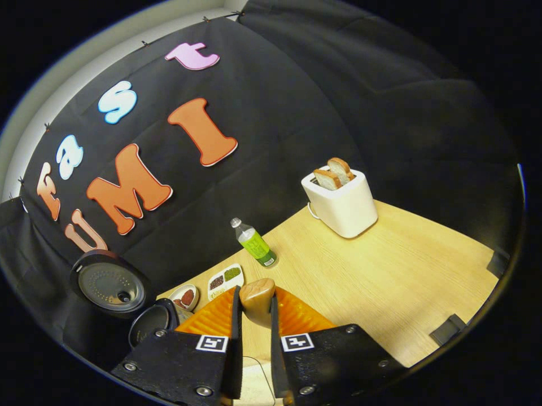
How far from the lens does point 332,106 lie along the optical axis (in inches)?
26.73

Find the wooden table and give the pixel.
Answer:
(397, 282)

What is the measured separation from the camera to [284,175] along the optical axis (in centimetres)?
72.3

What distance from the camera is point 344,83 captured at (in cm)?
53.8

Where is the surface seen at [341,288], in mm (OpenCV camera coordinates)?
(157, 204, 327)

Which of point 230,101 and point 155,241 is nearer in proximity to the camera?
point 230,101

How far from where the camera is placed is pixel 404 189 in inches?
26.28

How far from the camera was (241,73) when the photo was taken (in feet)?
1.820

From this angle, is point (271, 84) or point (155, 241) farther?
point (155, 241)

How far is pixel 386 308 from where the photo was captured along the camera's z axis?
0.217 meters

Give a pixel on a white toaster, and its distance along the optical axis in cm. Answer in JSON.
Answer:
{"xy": [341, 204], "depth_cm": 39.1}

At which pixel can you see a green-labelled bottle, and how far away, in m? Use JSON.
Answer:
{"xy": [255, 243], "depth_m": 0.494}

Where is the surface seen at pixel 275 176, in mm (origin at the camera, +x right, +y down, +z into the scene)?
(18, -122, 716)

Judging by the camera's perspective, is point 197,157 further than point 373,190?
No

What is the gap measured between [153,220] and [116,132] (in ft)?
1.561

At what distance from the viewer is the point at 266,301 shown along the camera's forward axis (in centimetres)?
11.4

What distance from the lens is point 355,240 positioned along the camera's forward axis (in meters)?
0.428

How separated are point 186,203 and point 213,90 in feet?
1.750

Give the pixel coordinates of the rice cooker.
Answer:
(152, 329)

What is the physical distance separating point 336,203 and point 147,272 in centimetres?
92.5

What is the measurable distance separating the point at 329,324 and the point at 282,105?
768 millimetres
